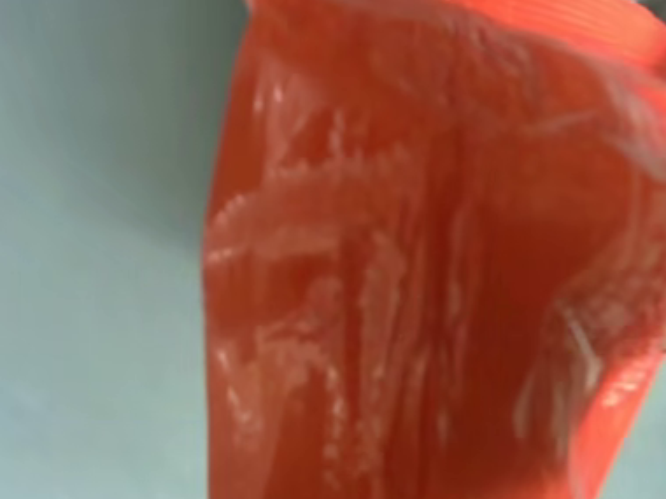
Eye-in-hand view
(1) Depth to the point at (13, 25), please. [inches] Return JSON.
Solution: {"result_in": 4.2}
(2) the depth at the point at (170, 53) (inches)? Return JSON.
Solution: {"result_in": 4.0}
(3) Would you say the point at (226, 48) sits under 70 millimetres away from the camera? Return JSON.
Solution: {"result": false}
